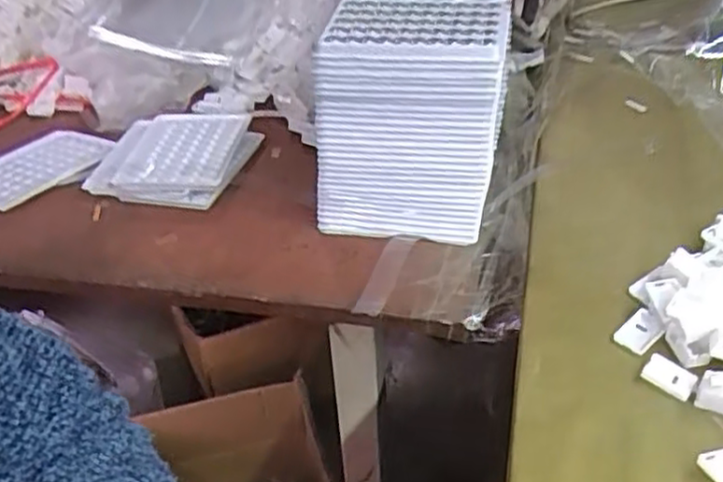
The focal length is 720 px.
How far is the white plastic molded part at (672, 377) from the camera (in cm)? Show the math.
Endpoints: (645, 363), (693, 393)
True size ≈ 3.0 cm
Apparent size = √((693 - 645)² + (393 - 363)²) = 57 px
Distance from the camera = focal length × true size / apparent size = 720 × 3.0 / 57 = 37.9 cm
